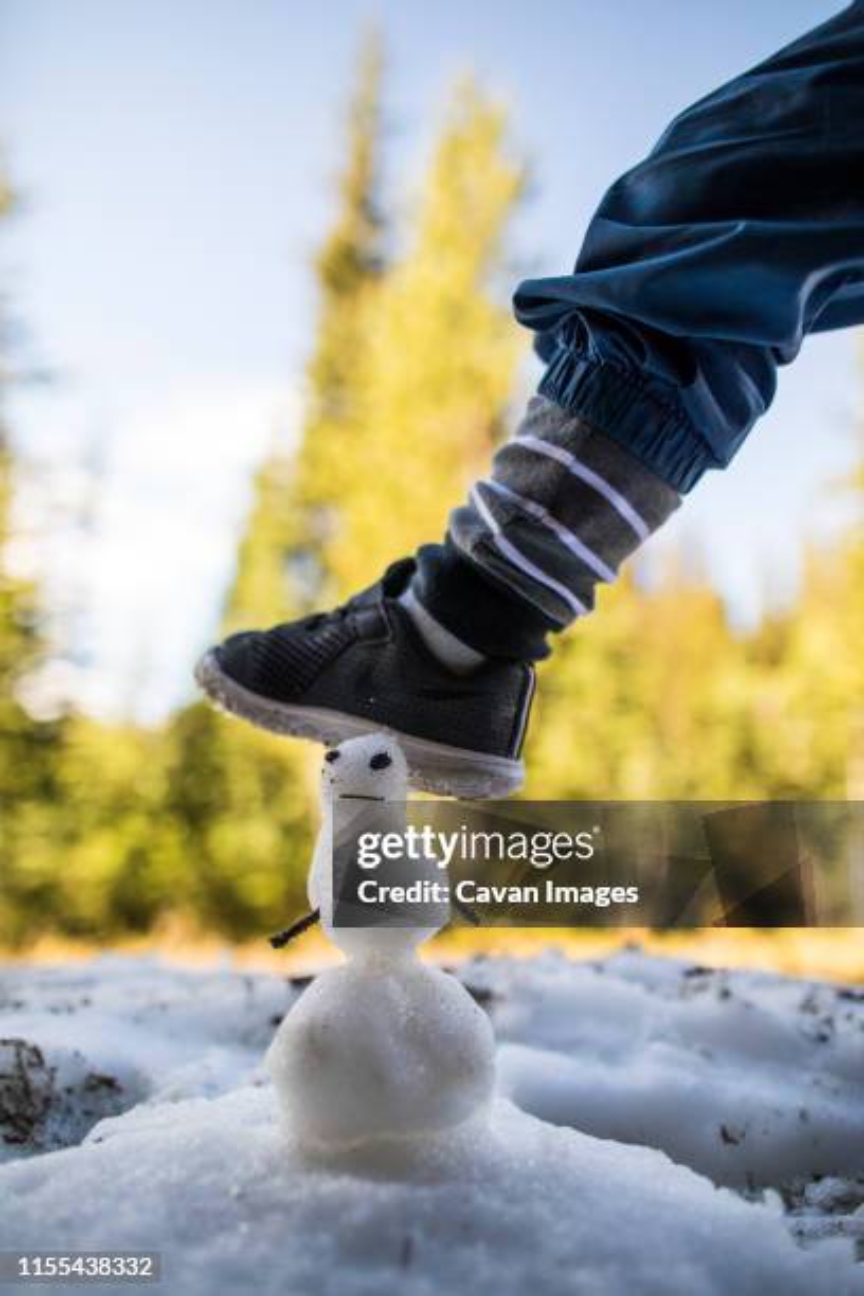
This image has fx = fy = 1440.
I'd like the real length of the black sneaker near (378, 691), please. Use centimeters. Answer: The actual length of the black sneaker near (378, 691) is close to 18.1 cm.
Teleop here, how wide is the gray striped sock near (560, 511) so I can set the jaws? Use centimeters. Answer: The true width of the gray striped sock near (560, 511) is 8.5 cm.
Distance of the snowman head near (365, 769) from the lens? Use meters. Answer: The snowman head near (365, 769) appears at a camera distance of 0.633 m.
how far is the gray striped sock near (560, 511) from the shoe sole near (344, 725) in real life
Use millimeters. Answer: A straight line from the shoe sole near (344, 725) to the gray striped sock near (560, 511) would be 192 mm long.
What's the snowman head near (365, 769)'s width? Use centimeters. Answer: In reality, the snowman head near (365, 769) is 3.7 cm wide.
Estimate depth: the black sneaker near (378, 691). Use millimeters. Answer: The black sneaker near (378, 691) appears at a camera distance of 805 mm.
